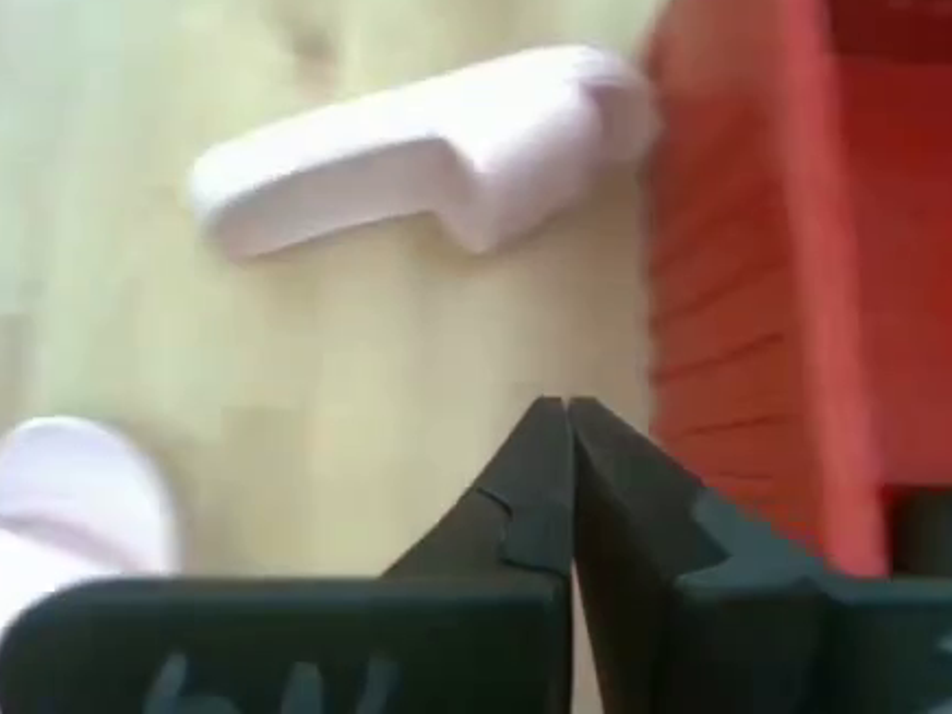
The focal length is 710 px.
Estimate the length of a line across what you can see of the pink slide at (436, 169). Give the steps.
Actual span ≈ 24.0 cm
Endpoints: (210, 234), (654, 108)
Span in the image = √((654 − 210)² + (234 − 108)²) = 462 px
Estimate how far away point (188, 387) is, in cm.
37.0
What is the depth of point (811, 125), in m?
0.24
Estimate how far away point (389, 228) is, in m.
0.41
